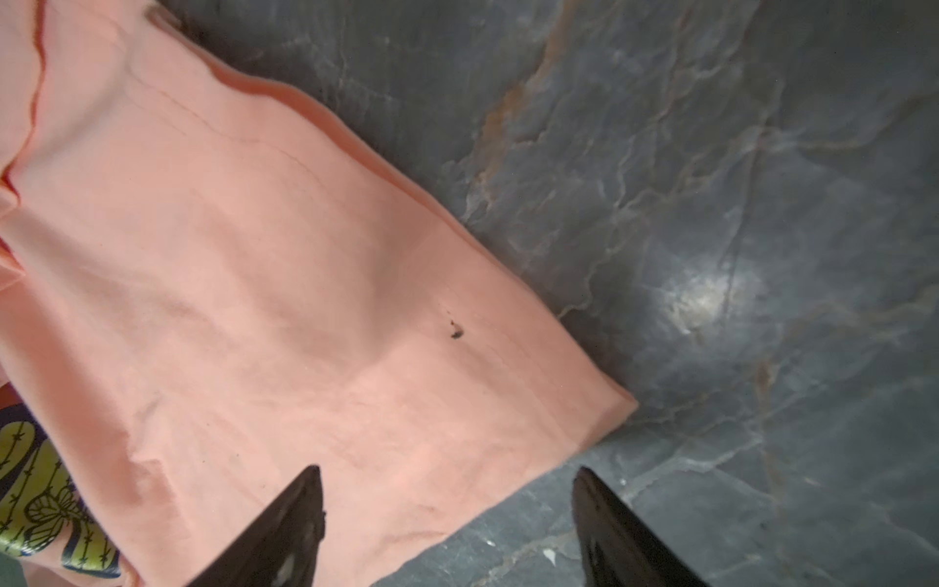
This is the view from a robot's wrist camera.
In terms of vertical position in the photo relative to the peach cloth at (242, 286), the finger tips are further down.
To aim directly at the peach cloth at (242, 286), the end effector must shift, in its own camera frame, up.
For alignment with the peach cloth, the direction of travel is left.
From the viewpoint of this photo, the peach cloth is 121 millimeters away.
